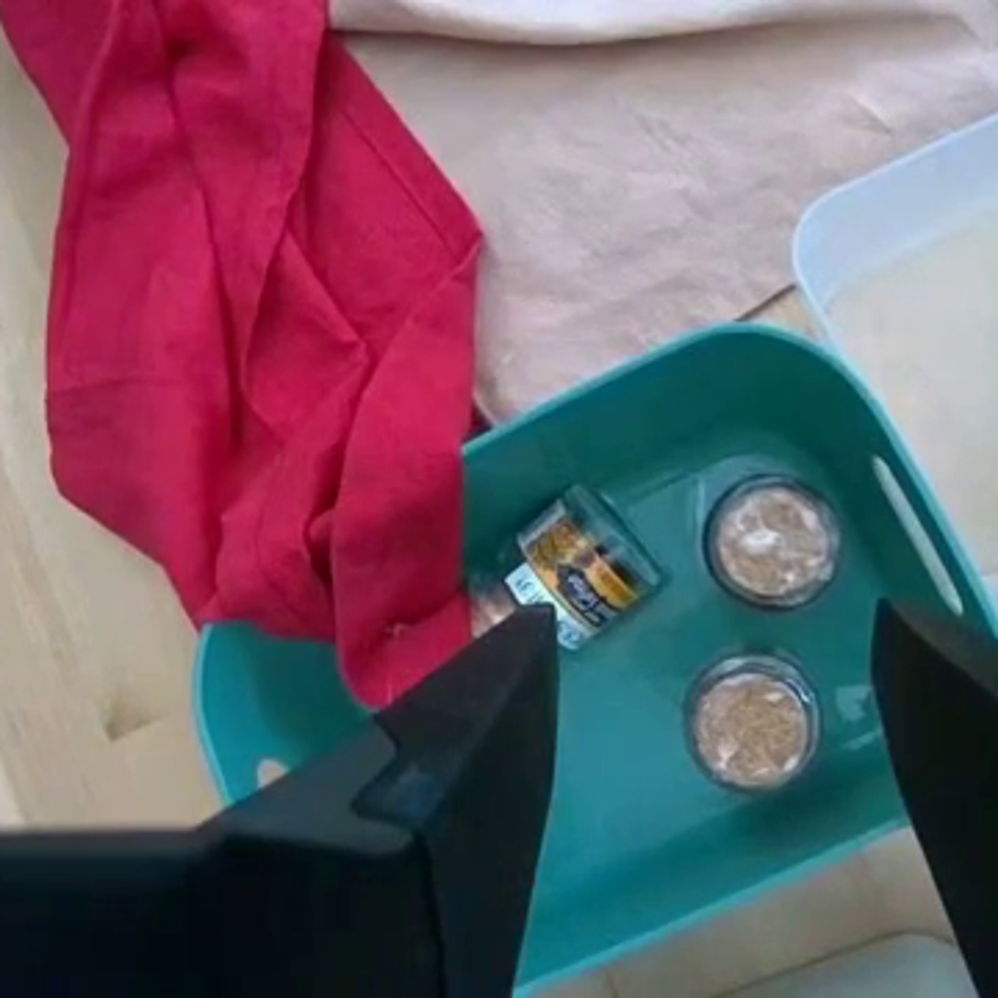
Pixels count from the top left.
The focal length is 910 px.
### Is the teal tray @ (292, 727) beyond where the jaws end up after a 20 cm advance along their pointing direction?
no

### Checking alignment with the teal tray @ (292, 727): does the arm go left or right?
left

